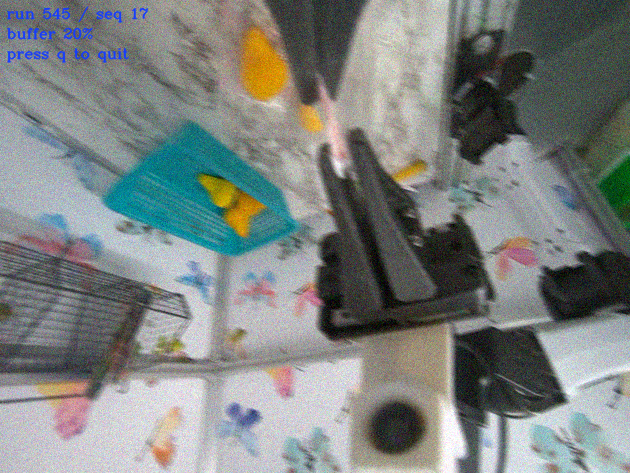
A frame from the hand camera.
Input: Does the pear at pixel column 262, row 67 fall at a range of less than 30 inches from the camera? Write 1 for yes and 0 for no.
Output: 1
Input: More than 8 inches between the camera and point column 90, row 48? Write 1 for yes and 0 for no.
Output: 1
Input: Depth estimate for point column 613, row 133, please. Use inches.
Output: Its depth is about 22.2 inches.
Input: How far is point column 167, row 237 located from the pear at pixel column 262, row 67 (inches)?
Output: It comes to 21.7 inches.
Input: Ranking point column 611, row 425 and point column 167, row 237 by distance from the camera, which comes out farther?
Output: It's point column 167, row 237.
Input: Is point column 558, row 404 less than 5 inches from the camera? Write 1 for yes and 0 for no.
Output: 0
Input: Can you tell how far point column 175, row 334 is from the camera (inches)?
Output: 27.7 inches from the camera.
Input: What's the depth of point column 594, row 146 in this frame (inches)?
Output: Maybe 24.4 inches.
